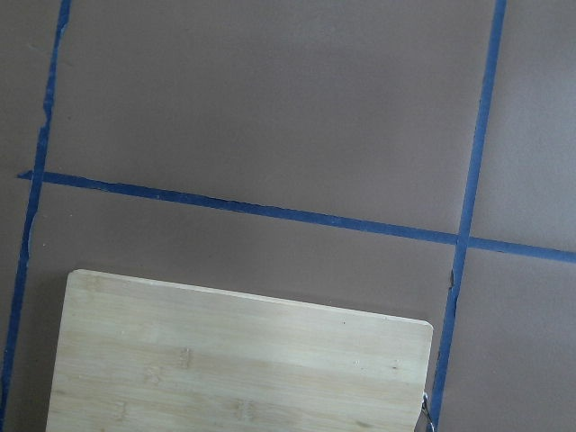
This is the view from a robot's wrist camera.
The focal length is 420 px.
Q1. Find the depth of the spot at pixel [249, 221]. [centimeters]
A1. Close to 39.1 cm.

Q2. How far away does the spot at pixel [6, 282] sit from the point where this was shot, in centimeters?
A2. Estimated at 38.8 cm.

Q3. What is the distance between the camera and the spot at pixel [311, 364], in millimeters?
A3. Estimated at 377 mm.

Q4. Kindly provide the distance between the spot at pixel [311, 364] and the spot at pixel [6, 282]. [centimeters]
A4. Roughly 29.4 cm in a straight line.

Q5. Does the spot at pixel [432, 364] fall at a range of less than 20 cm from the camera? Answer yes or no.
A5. No.

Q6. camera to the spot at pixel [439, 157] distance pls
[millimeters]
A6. It's about 392 mm away.

